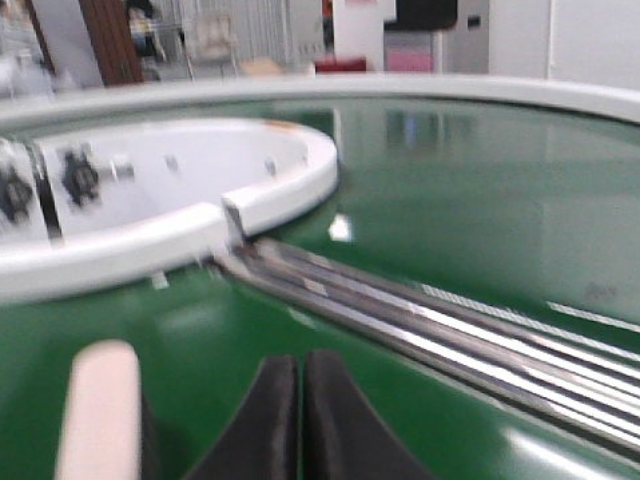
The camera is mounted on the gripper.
Input: What's the distance from my viewpoint to the surface at x=470, y=171?
Output: Its depth is about 893 mm.
Input: What depth would a depth sensor at the camera report for the surface at x=404, y=197?
Output: The camera is 812 mm from the surface at x=404, y=197.
Input: Between the surface at x=625, y=170 and the broom seen at x=92, y=459, which is nearer the lens?
Output: The nearer one is the broom seen at x=92, y=459.
Input: Is the camera more than 330 mm away from the surface at x=508, y=373?
Output: Yes
Input: Compare the depth of the surface at x=460, y=238 and the surface at x=539, y=30. Which is farther?
Output: It would be the surface at x=539, y=30.
Input: What's the range from the camera to the surface at x=10, y=227?
Output: About 1032 mm from the camera.
